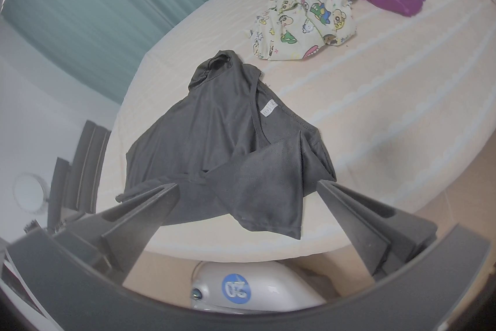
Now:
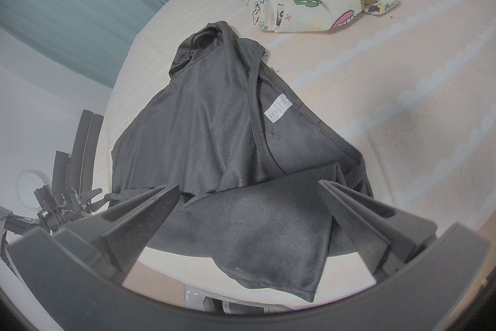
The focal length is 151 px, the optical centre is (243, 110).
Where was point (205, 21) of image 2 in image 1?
[216, 48]
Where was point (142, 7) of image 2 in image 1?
[151, 27]
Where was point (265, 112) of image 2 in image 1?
[261, 111]
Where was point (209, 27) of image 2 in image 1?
[221, 54]
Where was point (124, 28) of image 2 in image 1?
[133, 46]
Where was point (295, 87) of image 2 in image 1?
[280, 95]
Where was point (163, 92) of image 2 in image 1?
[182, 101]
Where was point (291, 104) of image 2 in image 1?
[276, 105]
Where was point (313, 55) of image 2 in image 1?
[292, 75]
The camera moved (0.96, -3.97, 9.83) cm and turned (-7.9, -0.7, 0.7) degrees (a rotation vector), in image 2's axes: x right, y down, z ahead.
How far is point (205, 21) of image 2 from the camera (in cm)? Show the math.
In image 1: (216, 48)
Lens distortion: too large to triangulate
Depth by eye ~ 36.4 cm
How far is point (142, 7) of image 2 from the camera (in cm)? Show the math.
In image 1: (151, 27)
Lens distortion: too large to triangulate
Depth by eye ~ 115.6 cm
